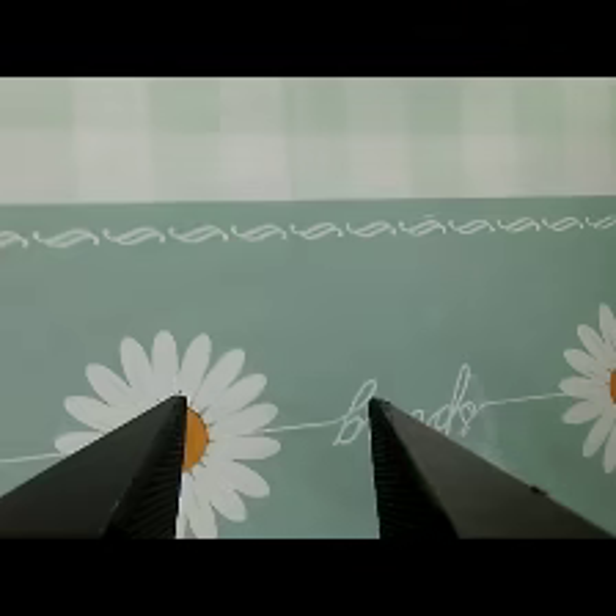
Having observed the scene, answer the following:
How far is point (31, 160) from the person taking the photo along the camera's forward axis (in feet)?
1.11

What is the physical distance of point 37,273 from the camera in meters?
0.34

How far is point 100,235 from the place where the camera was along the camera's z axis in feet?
1.14

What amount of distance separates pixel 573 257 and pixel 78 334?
317 millimetres

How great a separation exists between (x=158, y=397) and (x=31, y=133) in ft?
0.50

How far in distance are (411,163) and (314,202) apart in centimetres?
6.8

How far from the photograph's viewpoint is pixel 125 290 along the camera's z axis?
0.35 metres

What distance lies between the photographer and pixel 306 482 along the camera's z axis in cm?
37.9

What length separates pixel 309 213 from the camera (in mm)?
383

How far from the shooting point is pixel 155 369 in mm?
354

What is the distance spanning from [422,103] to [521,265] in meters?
0.12

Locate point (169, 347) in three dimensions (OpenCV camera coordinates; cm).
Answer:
(-6.4, 1.6, 35.7)

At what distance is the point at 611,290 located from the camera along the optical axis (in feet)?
1.47

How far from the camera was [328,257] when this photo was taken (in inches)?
15.22

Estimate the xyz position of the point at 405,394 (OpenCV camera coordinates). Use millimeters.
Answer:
(72, 46, 400)

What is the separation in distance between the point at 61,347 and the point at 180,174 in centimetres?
11.2

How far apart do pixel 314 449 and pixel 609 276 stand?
23.7 cm

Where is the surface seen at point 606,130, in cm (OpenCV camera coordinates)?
(21.6, -12.8, 44.7)
